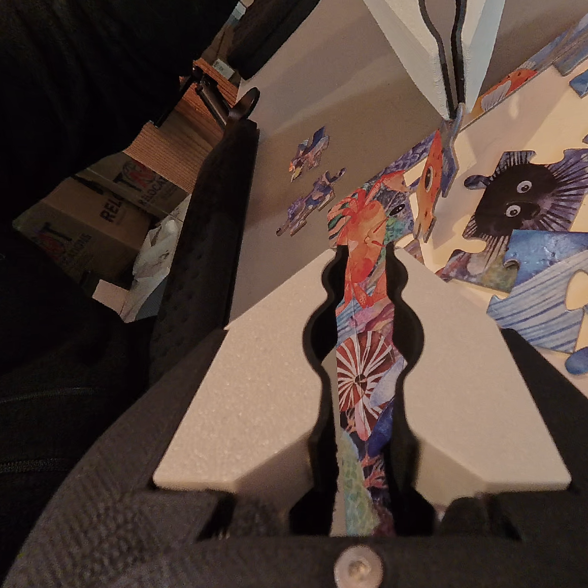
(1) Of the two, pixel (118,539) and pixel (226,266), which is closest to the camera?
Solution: pixel (118,539)
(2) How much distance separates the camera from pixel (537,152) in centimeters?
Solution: 16.9
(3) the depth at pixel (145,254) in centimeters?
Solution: 290.2
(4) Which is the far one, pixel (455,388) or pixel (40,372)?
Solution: pixel (40,372)
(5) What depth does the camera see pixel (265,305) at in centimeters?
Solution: 10.4
